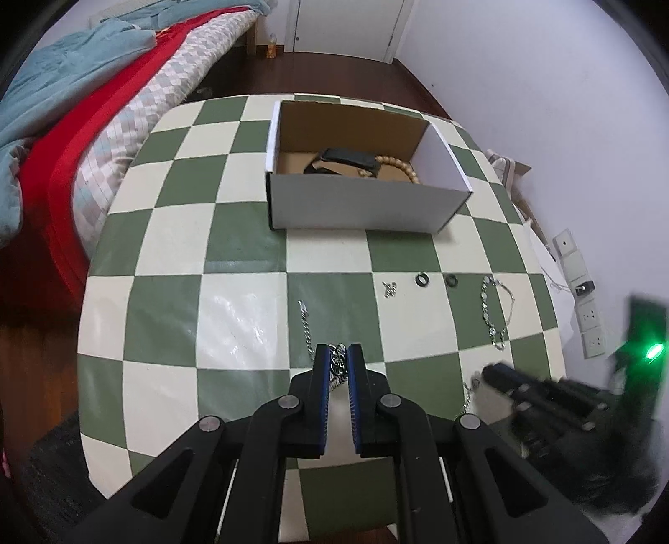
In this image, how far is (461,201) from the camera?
21.3 cm

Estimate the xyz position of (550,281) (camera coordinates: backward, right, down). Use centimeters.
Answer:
(-57.6, 64.7, -0.7)

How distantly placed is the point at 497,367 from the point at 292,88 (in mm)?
1589

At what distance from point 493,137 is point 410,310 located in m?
1.18

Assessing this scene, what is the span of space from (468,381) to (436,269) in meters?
0.12

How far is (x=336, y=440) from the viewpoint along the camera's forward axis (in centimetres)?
17.1

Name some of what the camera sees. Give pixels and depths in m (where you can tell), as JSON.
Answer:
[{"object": "wooden bead bracelet", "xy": [401, 165]}, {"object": "white cardboard box", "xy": [359, 205], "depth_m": 0.213}, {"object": "black band", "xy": [349, 157]}, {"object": "checkered table", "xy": [175, 317], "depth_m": 0.184}, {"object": "closed door", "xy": [346, 25]}, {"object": "silver link chain", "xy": [307, 330]}]

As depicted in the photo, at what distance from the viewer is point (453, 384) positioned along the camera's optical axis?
20.3 centimetres

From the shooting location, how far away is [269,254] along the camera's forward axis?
0.22 meters

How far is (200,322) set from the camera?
0.19m

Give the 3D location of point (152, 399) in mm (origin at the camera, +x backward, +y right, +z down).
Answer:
(-153, -149, 93)

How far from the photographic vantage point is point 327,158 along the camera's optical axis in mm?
219

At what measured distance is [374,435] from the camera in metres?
0.07

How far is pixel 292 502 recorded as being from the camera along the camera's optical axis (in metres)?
0.14

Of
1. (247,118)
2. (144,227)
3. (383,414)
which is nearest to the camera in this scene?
(383,414)

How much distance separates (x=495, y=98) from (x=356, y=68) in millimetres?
1162

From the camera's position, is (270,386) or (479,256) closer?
(270,386)

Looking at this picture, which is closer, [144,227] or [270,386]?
[270,386]
